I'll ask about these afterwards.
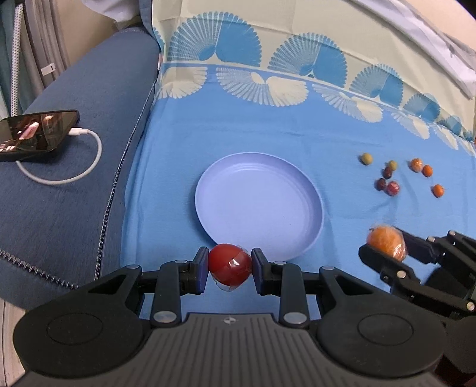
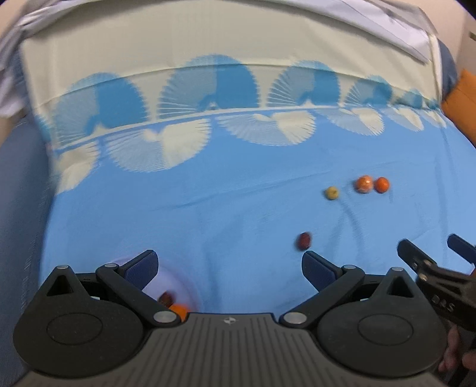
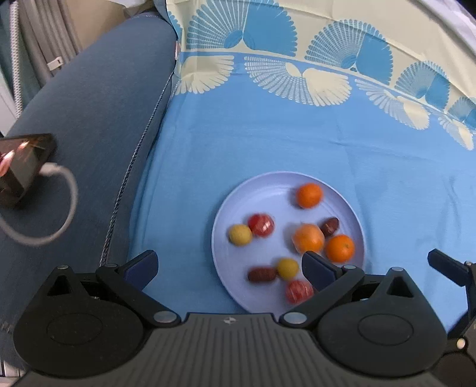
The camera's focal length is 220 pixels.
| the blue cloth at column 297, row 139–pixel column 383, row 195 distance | 0.183 m |
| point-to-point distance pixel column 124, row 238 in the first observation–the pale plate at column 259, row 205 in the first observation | 0.210 m |
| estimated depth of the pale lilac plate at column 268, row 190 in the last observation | 0.302 m |
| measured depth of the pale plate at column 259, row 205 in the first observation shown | 0.347 m |
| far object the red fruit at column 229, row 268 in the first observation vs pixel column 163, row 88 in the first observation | pixel column 163, row 88 in the first observation |
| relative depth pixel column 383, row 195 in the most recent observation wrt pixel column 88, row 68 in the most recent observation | 0.075 m |
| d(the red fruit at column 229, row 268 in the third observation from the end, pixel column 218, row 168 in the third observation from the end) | 0.248 m |
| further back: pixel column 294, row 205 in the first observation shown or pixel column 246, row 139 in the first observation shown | pixel column 246, row 139 in the first observation shown |
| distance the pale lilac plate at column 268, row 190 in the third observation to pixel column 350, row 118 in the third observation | 0.281 m |
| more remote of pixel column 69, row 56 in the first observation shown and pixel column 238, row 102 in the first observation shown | pixel column 69, row 56 in the first observation shown |
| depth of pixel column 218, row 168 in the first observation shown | 0.362 m |
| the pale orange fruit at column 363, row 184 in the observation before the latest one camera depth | 0.408 m |
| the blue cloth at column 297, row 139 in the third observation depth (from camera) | 0.372 m |
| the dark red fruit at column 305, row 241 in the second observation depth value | 0.347 m |
